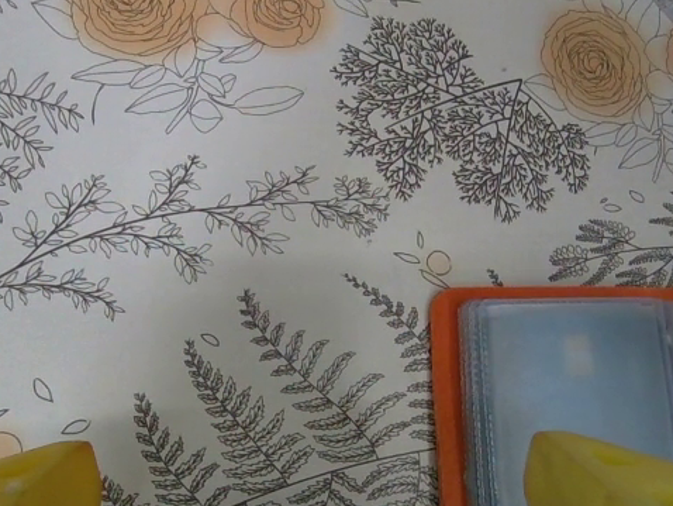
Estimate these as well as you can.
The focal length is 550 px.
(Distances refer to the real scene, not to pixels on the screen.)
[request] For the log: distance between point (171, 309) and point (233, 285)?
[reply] 1.7 cm
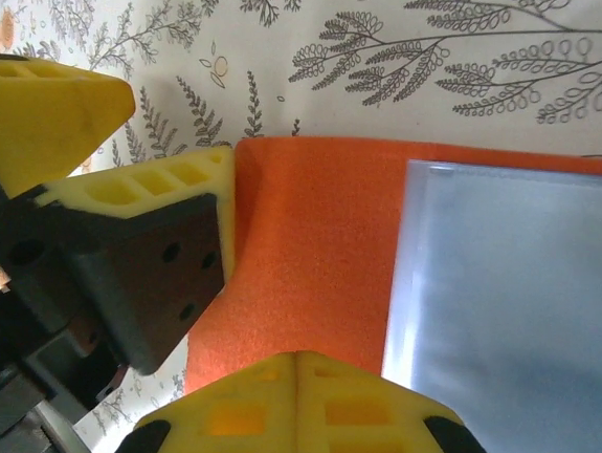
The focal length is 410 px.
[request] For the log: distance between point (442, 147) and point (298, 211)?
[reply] 4.5 cm
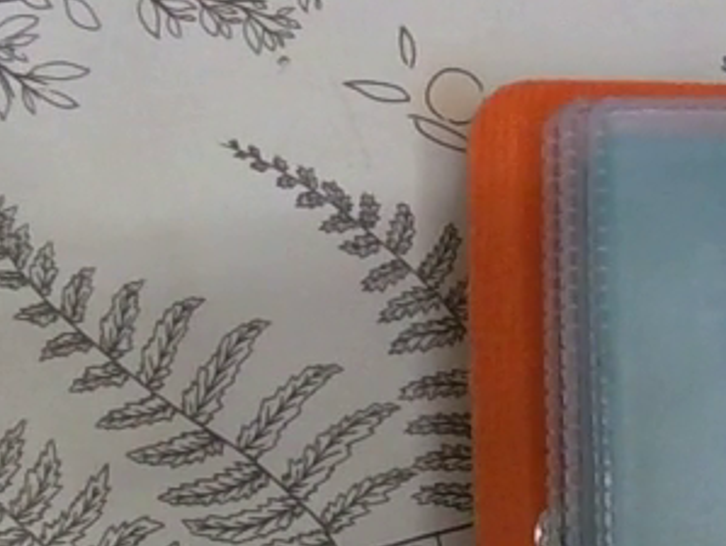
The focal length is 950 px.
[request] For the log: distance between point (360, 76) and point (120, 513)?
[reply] 5.9 cm
